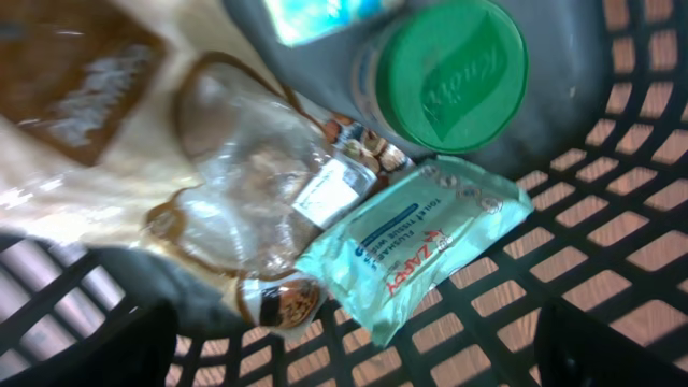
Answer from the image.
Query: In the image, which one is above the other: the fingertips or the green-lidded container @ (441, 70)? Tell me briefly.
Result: The green-lidded container @ (441, 70) appears above the fingertips in the image.
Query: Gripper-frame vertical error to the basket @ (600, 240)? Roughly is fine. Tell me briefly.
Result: Shift 3 cm down.
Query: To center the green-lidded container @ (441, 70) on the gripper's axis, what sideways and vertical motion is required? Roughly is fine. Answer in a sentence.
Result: To face the green-lidded container @ (441, 70) head-on, the hand should translate 4 cm to the right and 5 cm up.
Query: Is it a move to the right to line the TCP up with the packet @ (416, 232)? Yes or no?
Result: Yes.
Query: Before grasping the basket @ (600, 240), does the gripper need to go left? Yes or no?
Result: No.
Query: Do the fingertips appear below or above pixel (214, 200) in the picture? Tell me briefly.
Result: In the picture, the fingertips are below pixel (214, 200).
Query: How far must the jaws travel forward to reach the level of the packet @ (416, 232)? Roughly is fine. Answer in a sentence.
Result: Looking down the gripper's axis, the fingertips are behind the packet @ (416, 232) by 9 cm.
